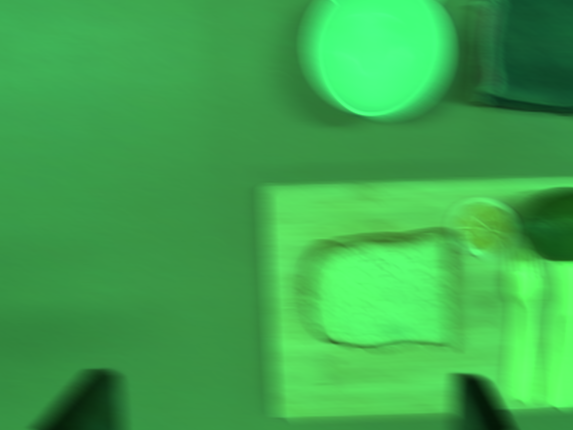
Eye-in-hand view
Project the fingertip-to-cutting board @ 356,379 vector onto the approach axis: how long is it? 393 mm.
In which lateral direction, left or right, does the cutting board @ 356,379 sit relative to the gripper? Right.
